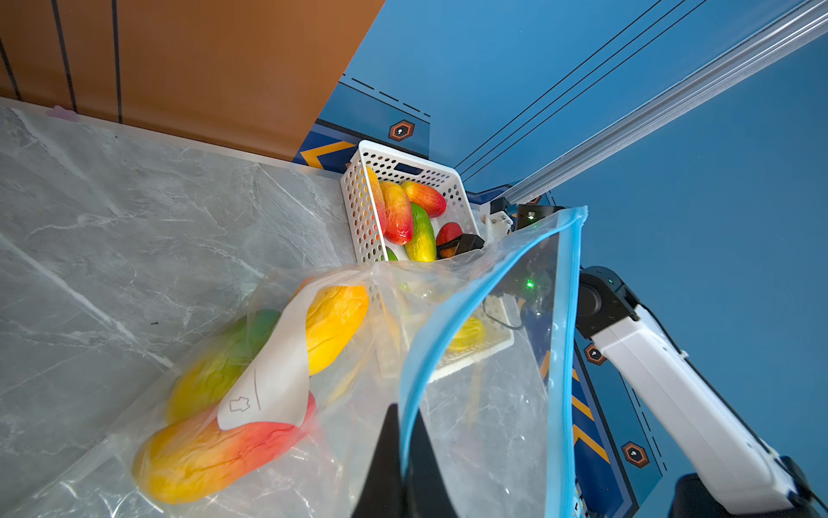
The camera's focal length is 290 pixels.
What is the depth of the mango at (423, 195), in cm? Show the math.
True span ~ 10.4 cm
Edge pixels: (406, 181), (444, 213)
Apparent span = sqrt((444 - 406)**2 + (213 - 181)**2) = 50 px
Depth = focal length * true span / apparent span = 290 * 10.4 / 50 = 60.3 cm
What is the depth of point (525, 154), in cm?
65.9
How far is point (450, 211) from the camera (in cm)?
62.1
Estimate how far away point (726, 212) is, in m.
0.529
